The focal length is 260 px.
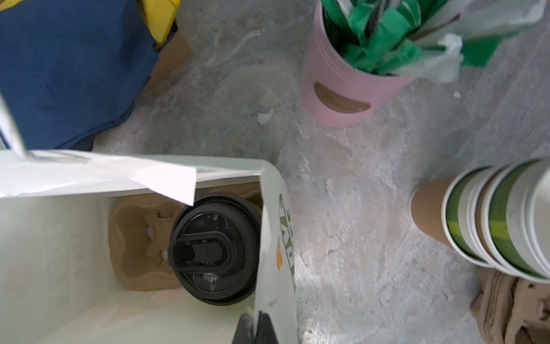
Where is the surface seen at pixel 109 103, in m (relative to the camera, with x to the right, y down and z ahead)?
(-0.194, -0.075, 0.294)

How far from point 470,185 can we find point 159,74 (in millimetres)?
359

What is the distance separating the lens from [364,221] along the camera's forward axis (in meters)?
0.348

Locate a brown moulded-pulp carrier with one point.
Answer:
(140, 246)

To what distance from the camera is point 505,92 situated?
359mm

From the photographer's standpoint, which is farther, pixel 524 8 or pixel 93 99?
pixel 93 99

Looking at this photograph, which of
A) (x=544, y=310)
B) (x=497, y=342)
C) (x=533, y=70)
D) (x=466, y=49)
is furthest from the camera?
(x=533, y=70)

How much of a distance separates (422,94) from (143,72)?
342 mm

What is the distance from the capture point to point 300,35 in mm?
361

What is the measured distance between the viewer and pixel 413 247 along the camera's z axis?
347 mm

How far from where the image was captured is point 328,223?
34.8 cm

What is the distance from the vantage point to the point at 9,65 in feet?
0.934

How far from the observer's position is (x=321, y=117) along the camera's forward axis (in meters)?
0.329

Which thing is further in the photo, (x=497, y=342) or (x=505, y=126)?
(x=505, y=126)

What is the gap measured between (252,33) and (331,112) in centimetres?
16.1

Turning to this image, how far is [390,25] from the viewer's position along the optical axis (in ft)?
0.466

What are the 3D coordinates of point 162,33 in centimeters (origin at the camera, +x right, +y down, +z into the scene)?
(-13.3, -15.2, 30.2)

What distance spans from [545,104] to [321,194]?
294 mm
